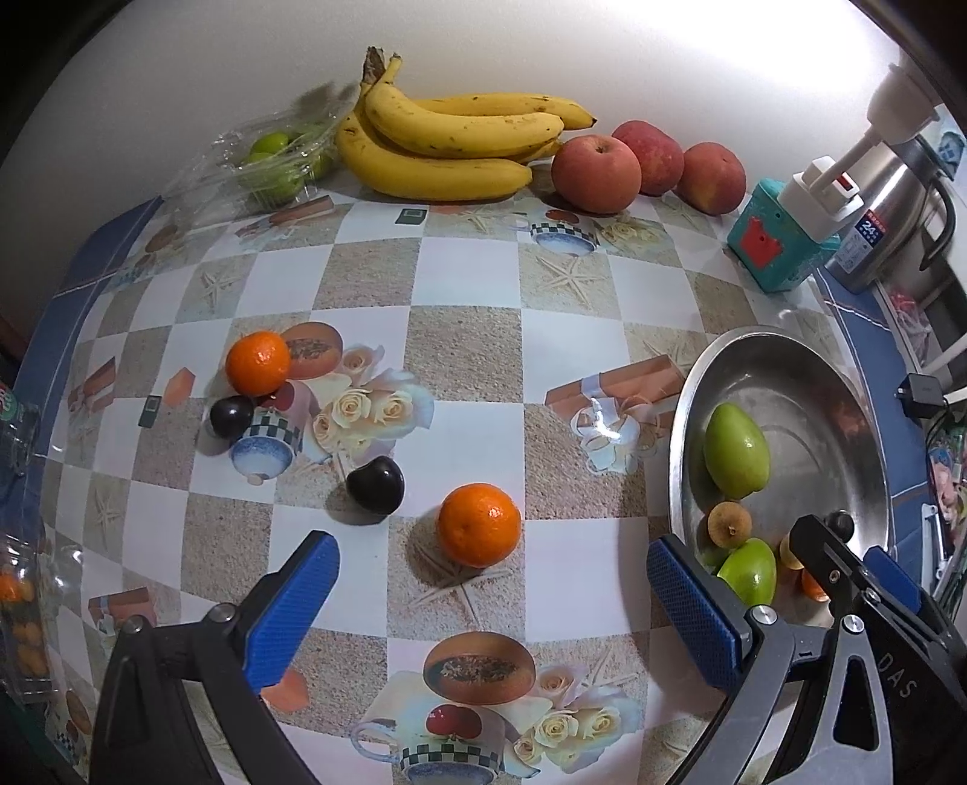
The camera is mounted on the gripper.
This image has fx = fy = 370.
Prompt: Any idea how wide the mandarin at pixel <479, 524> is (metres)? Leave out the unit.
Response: 0.036

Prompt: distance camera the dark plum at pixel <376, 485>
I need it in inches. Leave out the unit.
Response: 6.3

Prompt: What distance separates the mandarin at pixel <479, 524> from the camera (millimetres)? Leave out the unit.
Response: 146

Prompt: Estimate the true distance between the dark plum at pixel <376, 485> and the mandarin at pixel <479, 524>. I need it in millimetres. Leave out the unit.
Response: 50

